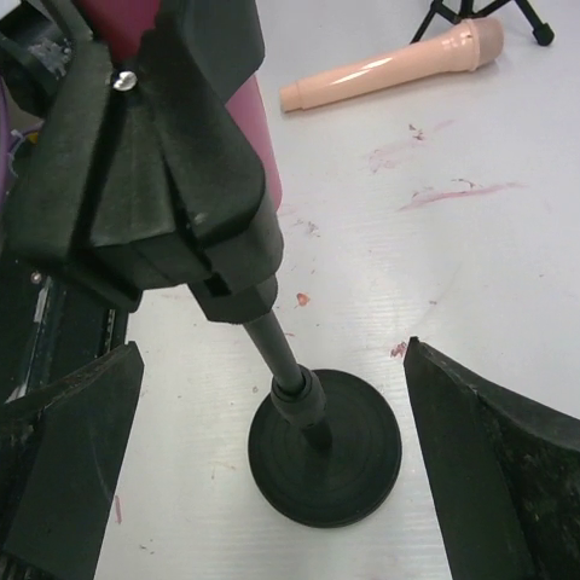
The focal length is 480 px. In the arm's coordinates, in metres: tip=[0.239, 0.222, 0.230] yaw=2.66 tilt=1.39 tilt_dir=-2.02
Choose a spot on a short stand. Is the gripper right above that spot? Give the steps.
Short stand: at (325, 446)
Going straight down, the gripper lands at: (272, 355)
Error right in the image ≈ 0.002 m
Error up in the image ≈ 0.013 m (measured parallel to the ground, though from here the point appears below the landing spot)
Image right, in the arm's axes = (cos(yaw), sin(yaw)) = (cos(2.66), sin(2.66)) = (-0.886, 0.463)
Image up, in the arm's axes = (-sin(yaw), cos(yaw)) = (-0.463, -0.886)
Move = error right × image right + error up × image up = 0.002 × (-0.886, 0.463) + 0.013 × (-0.463, -0.886) = (-0.008, -0.011) m
Target = tip + move = (0.239, 0.222) + (-0.008, -0.011) = (0.231, 0.211) m
Distance to move = √((-0.008)² + (-0.011)²) = 0.014 m
Lined up (within 0.02 m)? 0.014 < 0.02, so yes
